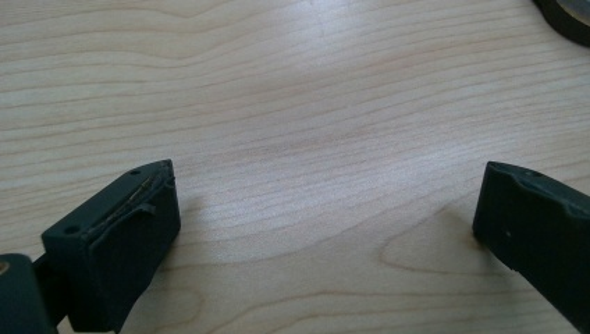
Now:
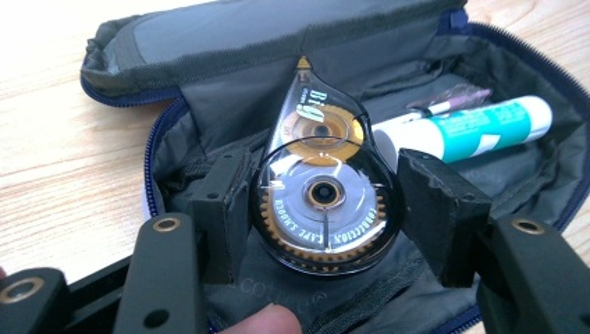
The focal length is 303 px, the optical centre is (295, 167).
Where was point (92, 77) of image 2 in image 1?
out of view
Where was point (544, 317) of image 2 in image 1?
on the gripper
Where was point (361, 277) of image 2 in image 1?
out of view
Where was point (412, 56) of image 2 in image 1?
out of view
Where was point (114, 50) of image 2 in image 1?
out of view
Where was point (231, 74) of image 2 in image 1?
out of view
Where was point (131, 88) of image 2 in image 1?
out of view
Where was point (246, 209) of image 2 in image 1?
on the gripper
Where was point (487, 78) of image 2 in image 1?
out of view
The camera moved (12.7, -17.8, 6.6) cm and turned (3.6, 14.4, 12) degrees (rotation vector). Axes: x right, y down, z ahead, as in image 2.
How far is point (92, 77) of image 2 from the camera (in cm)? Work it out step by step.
In image 1: out of view, so can't triangulate
Depth ≈ 12.3 cm
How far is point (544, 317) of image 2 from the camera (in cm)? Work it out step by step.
In image 1: it moves with the camera, so can't triangulate
Depth ≈ 4.7 cm
